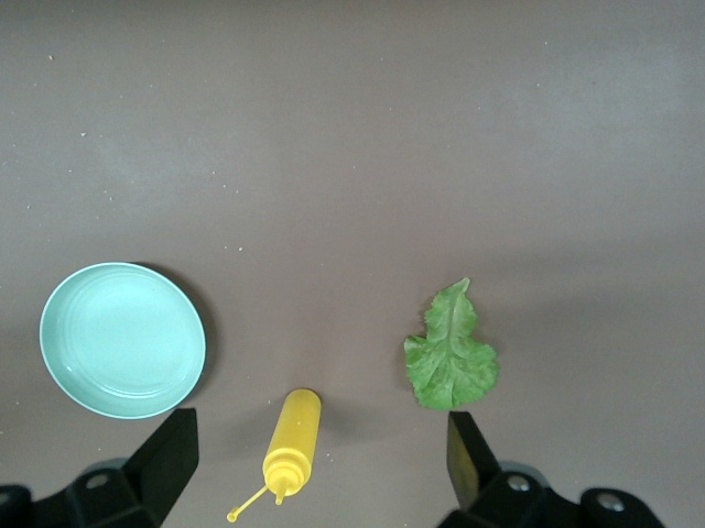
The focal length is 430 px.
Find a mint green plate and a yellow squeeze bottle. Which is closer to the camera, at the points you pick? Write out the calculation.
Mint green plate: pixel (121, 332), depth ≈ 52.9 cm
Yellow squeeze bottle: pixel (288, 462), depth ≈ 40.8 cm
Compare the depths: 40.8 < 52.9
Closer to the camera: yellow squeeze bottle
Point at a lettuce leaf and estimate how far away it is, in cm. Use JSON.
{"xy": [452, 369], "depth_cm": 53.5}
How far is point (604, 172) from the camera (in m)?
0.505
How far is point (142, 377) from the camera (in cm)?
53.9
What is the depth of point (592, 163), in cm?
50.3
